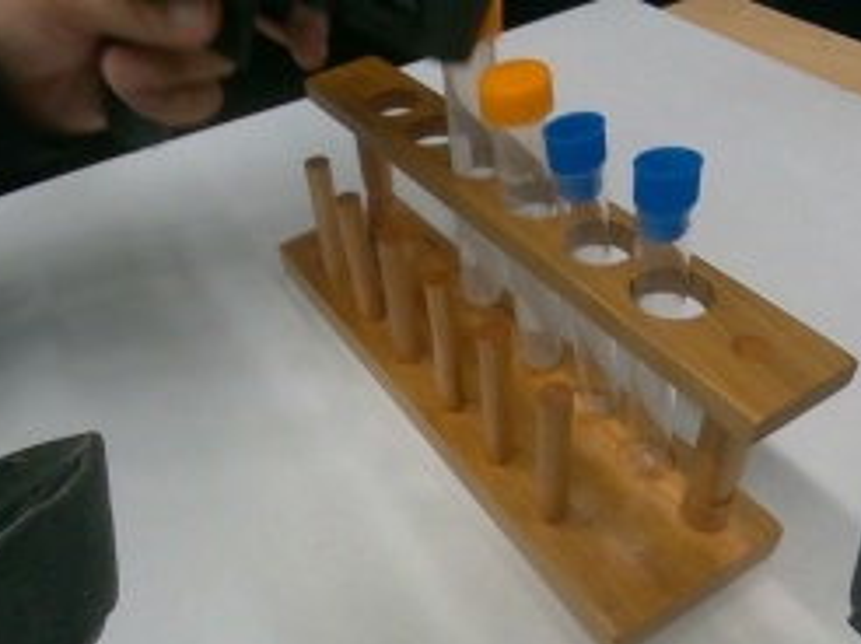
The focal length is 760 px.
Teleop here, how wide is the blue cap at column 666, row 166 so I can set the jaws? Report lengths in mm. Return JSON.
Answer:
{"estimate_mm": 15}
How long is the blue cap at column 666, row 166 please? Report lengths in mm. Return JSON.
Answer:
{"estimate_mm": 22}
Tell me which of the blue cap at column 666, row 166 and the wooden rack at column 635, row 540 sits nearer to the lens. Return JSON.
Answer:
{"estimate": "blue cap"}
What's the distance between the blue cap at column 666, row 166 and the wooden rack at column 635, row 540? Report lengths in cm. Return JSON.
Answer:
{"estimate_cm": 11.2}
